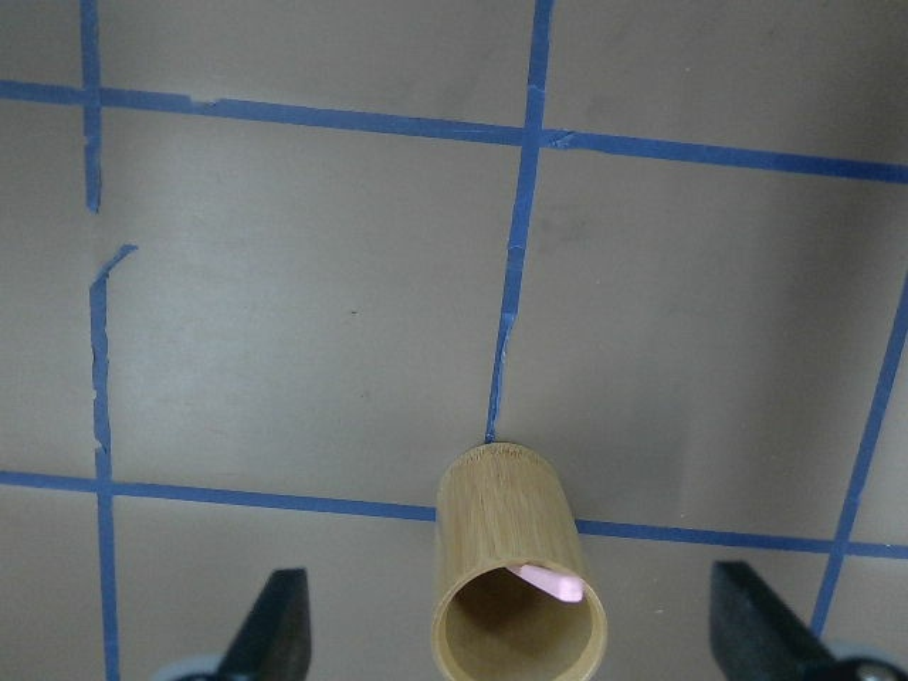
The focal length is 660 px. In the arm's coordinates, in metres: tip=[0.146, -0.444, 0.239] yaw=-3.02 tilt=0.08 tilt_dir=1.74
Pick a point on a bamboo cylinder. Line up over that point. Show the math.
Bamboo cylinder: pixel (500, 630)
Where the gripper would land: (475, 358)
Gap right in the picture ≈ 0.010 m
Gap up in the picture ≈ -0.135 m
Picture right, in the arm's axes = (cos(yaw), sin(yaw)) = (cos(-3.02), sin(-3.02)) = (-0.993, -0.121)
Picture up, in the arm's axes = (-sin(yaw), cos(yaw)) = (0.121, -0.993)
Move = gap right × picture right + gap up × picture up = 0.010 × (-0.993, -0.121) + (-0.135) × (0.121, -0.993) = (-0.026, 0.133) m
Goal = tip + move = (0.146, -0.444) + (-0.026, 0.133) = (0.120, -0.311) m
Length of the move = √((-0.026)² + 0.133²) = 0.136 m
Lined up to begin with (within 0.02 m)? 0.136 ≥ 0.02, so no
